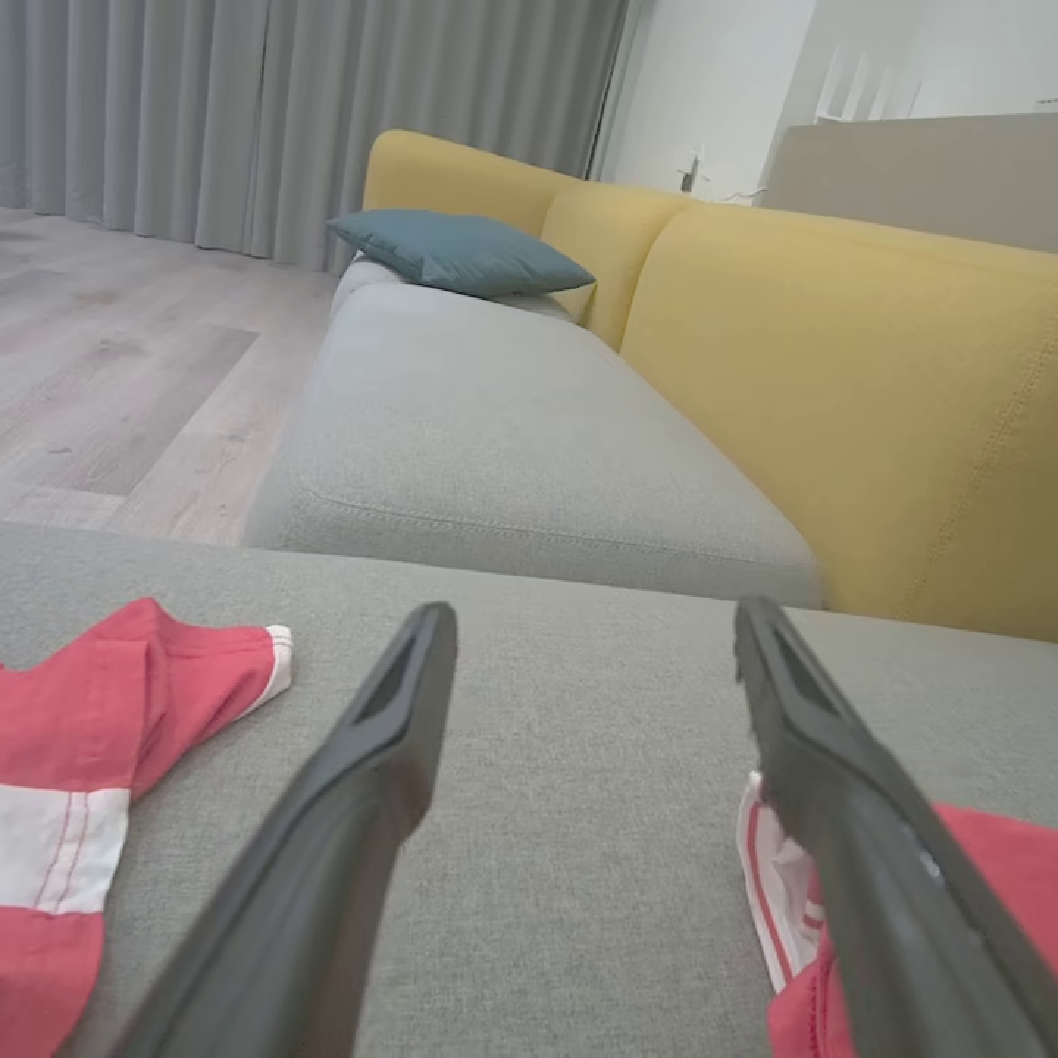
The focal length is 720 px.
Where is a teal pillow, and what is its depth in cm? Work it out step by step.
Position in the image: (469, 254)
Edges: (329, 226), (594, 279)
Size in pixels = √((594 − 329)² + (279 − 226)²) = 270 px
Real size ≈ 65.3 cm
Distance from the camera = focal length × real size / size in pixels = 720 × 65.3 / 270 = 174.1 cm
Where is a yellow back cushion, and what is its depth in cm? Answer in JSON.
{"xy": [966, 394], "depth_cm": 66.4}
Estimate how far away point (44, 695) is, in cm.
23.5
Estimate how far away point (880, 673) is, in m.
0.46
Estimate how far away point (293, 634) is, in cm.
34.8
